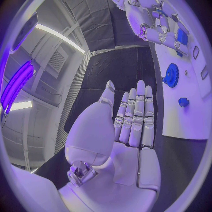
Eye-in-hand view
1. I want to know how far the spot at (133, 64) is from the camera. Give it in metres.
Roughly 0.764 m.
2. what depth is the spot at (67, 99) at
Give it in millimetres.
The camera is 1521 mm from the spot at (67, 99).
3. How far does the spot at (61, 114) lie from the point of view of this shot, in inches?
I'd say 58.3 in.
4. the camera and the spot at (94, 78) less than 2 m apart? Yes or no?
yes
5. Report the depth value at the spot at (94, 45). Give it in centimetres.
That's 99.4 cm.
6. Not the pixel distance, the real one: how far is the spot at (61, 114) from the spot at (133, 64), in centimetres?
~197.6 cm
